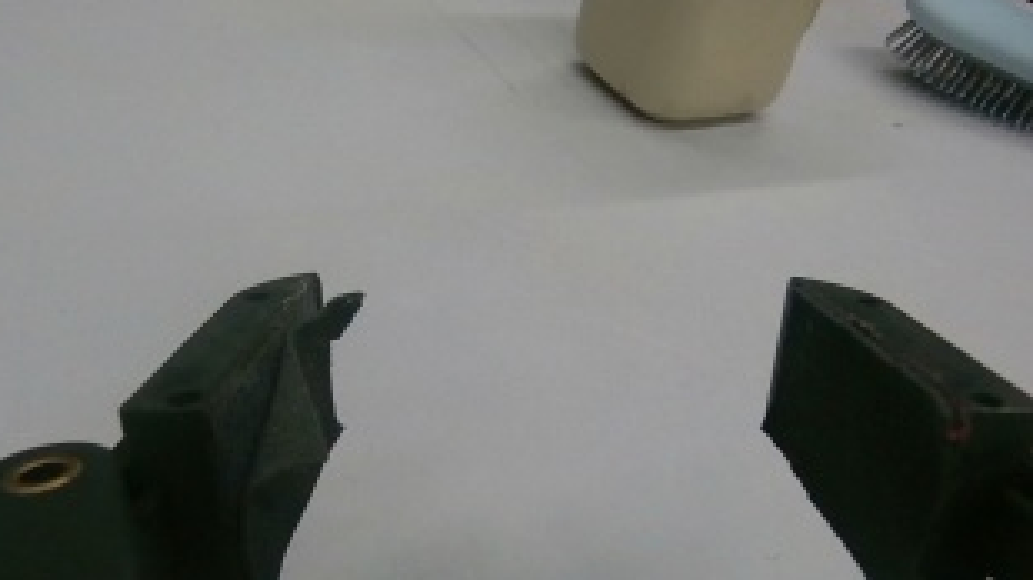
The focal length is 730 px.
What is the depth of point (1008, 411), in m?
0.07
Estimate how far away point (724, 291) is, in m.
0.24
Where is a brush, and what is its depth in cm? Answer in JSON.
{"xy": [1004, 58], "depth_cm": 37.0}
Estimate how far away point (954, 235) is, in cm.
29.4
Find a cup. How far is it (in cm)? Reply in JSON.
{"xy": [694, 38], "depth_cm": 28.5}
